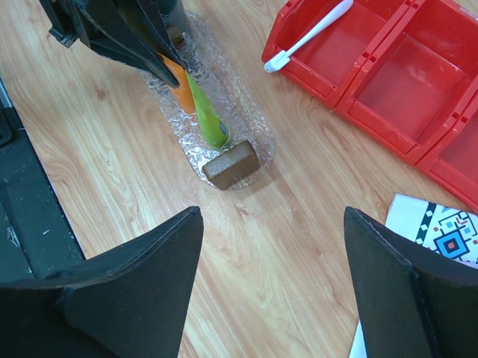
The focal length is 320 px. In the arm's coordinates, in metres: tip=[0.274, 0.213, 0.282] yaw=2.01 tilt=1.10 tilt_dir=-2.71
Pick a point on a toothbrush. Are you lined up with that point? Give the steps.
Toothbrush: at (280, 60)
Going straight down, the gripper lands at: (269, 238)
Gap right in the picture ~ 0.015 m
Gap up in the picture ~ 0.215 m
Picture right, in the arm's axes = (cos(yaw), sin(yaw)) = (cos(2.01), sin(2.01)) = (-0.425, 0.905)
Picture up, in the arm's axes = (-sin(yaw), cos(yaw)) = (-0.905, -0.425)
Move = gap right * picture right + gap up * picture up = 0.015 * (-0.425, 0.905) + 0.215 * (-0.905, -0.425) = (-0.201, -0.078) m
Target = tip + move = (0.274, 0.213) + (-0.201, -0.078) = (0.073, 0.135) m
Length of the move = sqrt((-0.201)**2 + (-0.078)**2) = 0.216 m
Lined up (within 0.02 m)? 0.216 >= 0.02, so no
